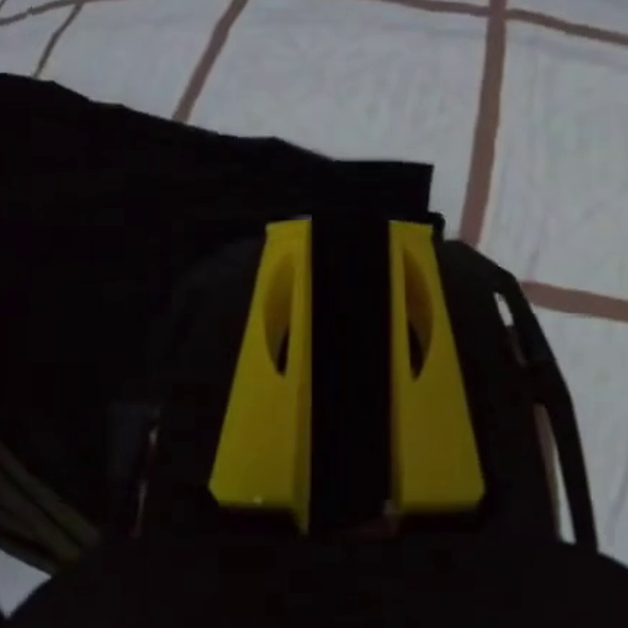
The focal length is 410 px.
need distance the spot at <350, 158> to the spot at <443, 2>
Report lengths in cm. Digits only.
13.7
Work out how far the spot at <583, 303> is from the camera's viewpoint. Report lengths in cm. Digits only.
16.9
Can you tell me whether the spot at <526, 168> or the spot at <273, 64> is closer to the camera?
spot at <526, 168>
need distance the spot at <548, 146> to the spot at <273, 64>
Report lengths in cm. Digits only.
16.8
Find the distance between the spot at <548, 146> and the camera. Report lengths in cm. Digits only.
18.2
